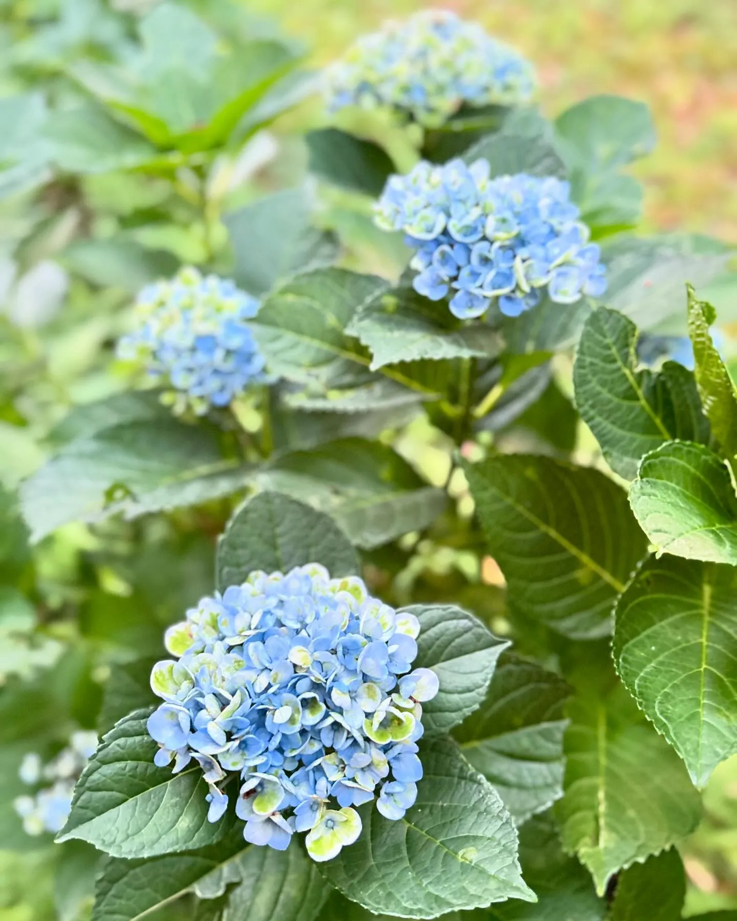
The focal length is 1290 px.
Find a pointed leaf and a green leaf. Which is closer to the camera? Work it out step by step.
Pointed leaf: at (620, 787), depth: about 74.8 cm
Green leaf: at (127, 474), depth: about 84.5 cm
Depths: 74.8 < 84.5
Answer: pointed leaf
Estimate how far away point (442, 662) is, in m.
0.665
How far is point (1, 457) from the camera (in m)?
1.022
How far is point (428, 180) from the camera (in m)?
0.737
